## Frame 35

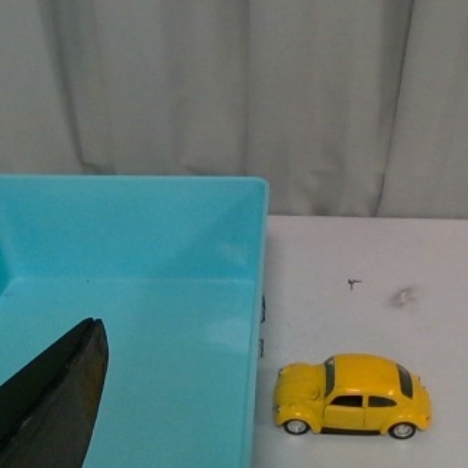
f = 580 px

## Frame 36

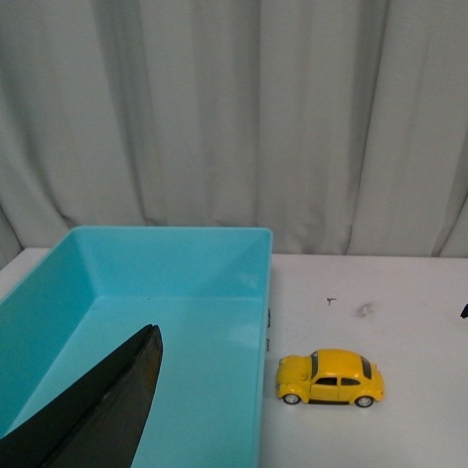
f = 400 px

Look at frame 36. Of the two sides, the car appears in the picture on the right.
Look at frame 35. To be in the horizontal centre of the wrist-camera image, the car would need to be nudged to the left.
